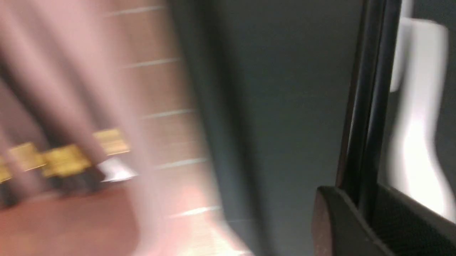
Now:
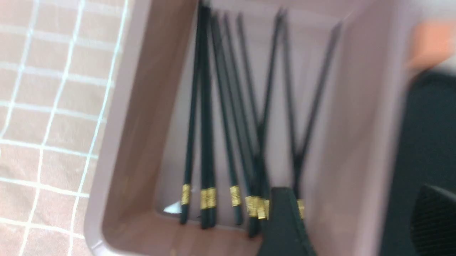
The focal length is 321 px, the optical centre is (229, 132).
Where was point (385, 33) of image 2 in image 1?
out of view
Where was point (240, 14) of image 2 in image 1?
out of view
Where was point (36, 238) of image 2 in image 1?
out of view
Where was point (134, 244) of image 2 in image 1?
out of view
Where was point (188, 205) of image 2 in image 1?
out of view
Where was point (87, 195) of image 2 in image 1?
out of view
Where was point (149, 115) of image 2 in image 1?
out of view
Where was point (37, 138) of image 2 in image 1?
out of view
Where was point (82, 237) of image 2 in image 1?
out of view
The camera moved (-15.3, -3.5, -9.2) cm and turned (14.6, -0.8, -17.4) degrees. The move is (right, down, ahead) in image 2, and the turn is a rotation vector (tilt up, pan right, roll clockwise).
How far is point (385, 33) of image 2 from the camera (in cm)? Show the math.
Same point in image 1: out of view, so can't triangulate
Depth by eye ≈ 27.8 cm
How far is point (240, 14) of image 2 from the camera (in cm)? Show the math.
Same point in image 1: out of view, so can't triangulate
Depth by eye ≈ 36.3 cm
